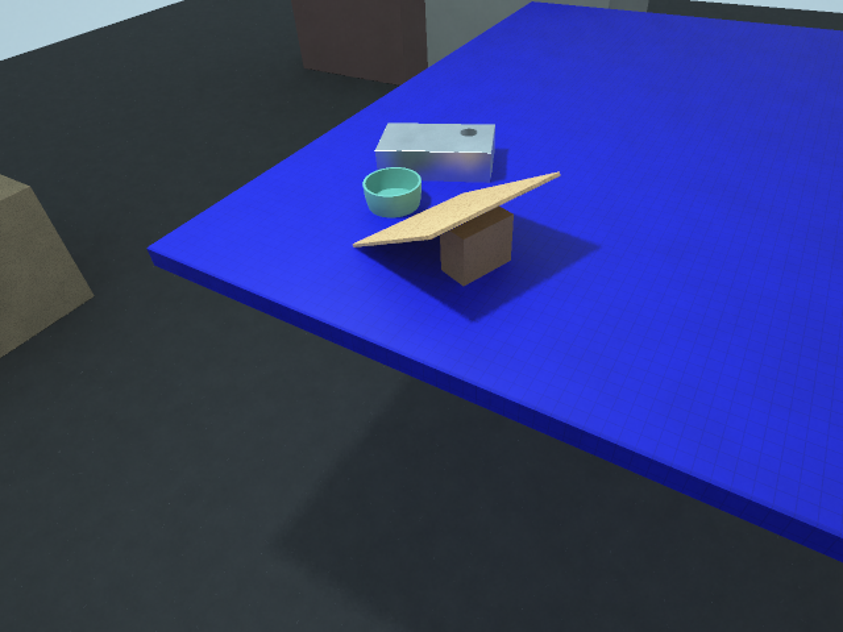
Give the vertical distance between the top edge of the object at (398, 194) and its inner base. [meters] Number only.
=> 0.027
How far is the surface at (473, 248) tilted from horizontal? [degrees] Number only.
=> 90
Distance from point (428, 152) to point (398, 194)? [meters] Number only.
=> 0.068
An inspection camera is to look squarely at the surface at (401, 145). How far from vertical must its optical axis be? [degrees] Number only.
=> 3
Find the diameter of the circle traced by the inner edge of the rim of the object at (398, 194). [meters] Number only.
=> 0.067
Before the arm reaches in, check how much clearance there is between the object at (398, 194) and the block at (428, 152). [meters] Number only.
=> 0.024
